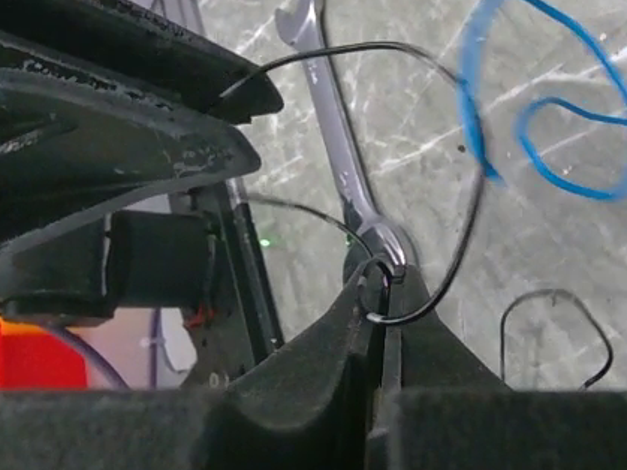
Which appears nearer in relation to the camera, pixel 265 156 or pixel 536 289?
pixel 536 289

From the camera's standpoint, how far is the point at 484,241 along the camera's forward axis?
261 mm

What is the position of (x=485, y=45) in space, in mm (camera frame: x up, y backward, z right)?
(81, -267, 74)

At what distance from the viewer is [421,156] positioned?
29.8 centimetres

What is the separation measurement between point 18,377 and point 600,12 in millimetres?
605

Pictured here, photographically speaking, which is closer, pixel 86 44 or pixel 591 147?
pixel 86 44

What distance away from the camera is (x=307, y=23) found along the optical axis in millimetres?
380

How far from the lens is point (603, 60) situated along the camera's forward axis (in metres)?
0.22

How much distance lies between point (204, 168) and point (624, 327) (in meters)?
0.15

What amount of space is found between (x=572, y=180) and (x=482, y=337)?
2.90 inches

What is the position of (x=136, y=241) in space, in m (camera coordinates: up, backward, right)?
(-0.003, -0.411, -0.104)

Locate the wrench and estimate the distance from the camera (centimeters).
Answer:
[331,123], 35.2 centimeters

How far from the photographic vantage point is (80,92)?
12.9cm

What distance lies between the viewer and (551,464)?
1.18 inches

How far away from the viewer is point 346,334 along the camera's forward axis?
0.10 metres

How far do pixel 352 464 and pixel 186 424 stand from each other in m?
0.02

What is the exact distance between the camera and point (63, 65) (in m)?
0.13

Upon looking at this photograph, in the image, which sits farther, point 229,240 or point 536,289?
point 229,240
